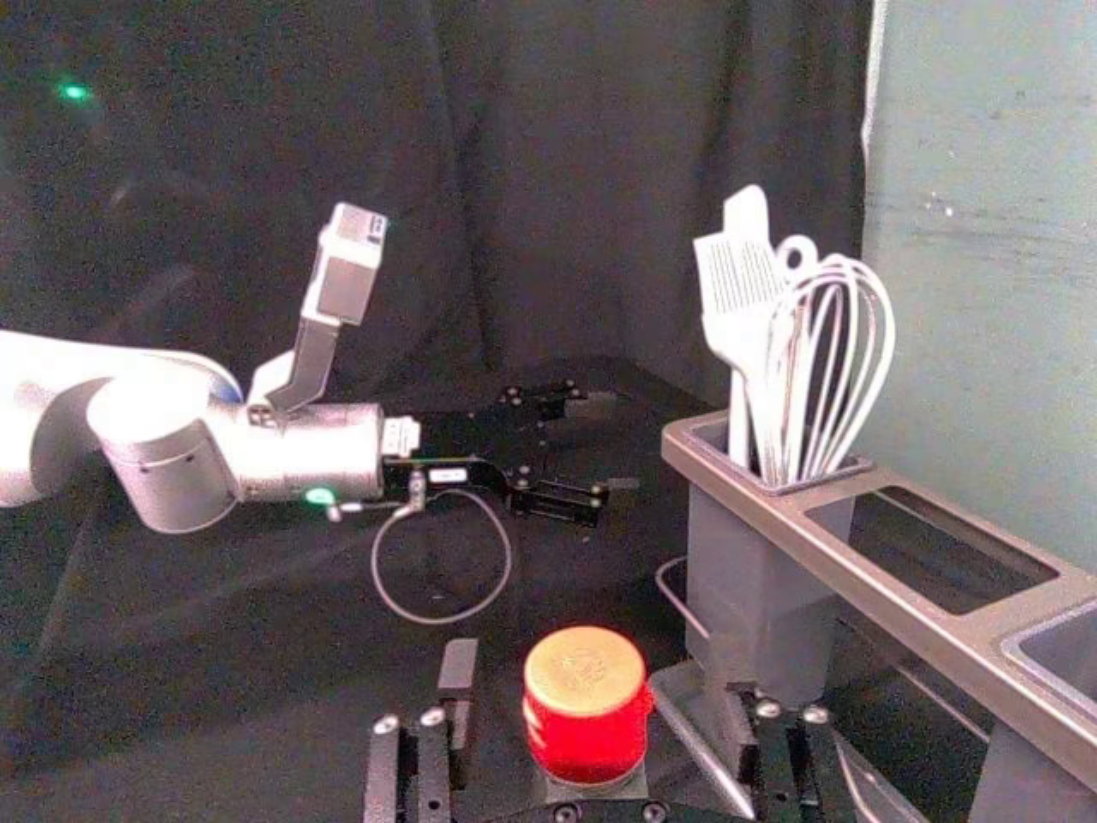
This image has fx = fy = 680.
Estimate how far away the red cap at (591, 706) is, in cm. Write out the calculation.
Real size ≈ 3.0 cm
Endpoints: (523, 706), (652, 706)
Apparent size = 652 - 523 = 129 px
Distance from the camera = focal length · real size / apparent size = 680 · 3.0 / 129 = 15.8 cm
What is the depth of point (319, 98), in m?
0.672
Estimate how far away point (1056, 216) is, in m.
0.653
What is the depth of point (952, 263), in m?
0.758
